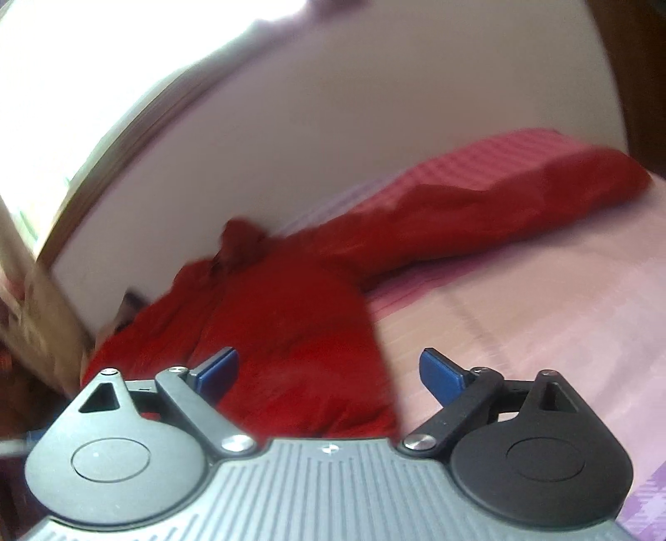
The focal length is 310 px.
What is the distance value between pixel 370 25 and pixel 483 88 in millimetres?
217

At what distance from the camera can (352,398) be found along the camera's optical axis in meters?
0.18

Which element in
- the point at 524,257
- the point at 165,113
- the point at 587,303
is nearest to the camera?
the point at 587,303

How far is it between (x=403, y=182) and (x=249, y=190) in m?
0.28

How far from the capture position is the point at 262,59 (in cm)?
43.5

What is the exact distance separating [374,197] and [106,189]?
1.960 feet

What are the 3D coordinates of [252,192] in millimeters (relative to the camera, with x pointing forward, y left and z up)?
(576, 145, 171)

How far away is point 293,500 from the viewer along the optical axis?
0.139 feet

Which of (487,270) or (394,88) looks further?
(394,88)

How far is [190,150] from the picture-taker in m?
0.53

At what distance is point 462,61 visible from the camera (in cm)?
39.7

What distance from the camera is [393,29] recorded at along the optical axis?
1.262 feet

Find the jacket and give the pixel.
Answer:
(283, 333)

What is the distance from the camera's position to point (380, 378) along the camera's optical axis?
203mm

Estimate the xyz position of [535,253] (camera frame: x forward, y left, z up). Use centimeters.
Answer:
(24.6, -19.0, 2.6)

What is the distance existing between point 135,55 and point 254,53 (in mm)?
332

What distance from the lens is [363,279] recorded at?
35.2 centimetres

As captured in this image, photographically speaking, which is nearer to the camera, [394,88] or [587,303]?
[587,303]
